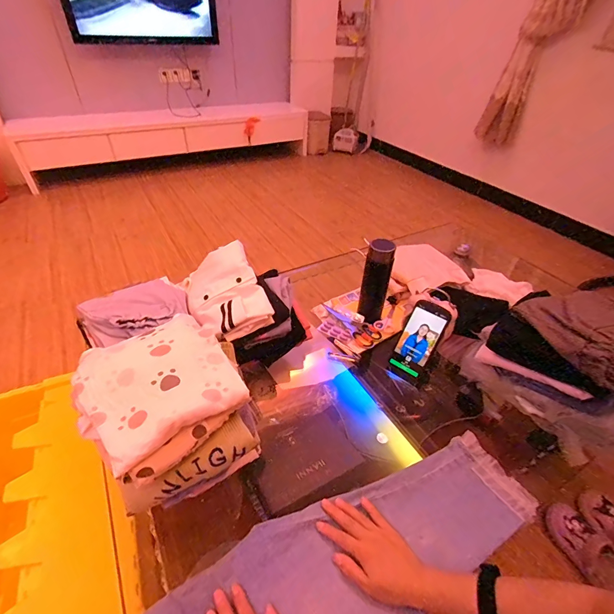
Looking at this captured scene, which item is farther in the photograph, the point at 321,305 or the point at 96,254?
the point at 96,254

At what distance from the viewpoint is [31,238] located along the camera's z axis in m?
1.948

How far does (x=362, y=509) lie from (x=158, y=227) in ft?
6.561

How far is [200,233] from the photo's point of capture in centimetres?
209.3

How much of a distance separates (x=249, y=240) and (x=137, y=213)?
0.758 meters

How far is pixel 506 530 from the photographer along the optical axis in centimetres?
52.2

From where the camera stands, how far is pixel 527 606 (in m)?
0.379

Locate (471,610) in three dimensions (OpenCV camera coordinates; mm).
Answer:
(191, 351, 400)

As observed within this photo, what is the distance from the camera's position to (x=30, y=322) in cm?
147.8

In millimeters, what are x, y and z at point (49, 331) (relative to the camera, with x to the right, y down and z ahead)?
(-1073, 102, 1439)

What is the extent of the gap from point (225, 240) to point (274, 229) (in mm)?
311

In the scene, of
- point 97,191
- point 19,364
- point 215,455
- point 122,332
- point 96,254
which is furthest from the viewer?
point 97,191

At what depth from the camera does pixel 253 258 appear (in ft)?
6.522

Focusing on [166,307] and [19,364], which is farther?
[19,364]

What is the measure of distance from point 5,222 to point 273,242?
162.7 centimetres

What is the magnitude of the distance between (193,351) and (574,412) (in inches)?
27.03

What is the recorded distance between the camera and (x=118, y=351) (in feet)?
1.555

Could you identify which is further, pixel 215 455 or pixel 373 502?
pixel 373 502

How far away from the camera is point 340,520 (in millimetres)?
523

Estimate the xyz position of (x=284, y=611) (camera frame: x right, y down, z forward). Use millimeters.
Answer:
(-29, 397, 451)

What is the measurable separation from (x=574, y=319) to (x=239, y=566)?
685 millimetres

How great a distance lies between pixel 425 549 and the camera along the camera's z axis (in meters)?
0.511

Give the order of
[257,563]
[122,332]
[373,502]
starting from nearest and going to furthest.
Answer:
[257,563], [373,502], [122,332]
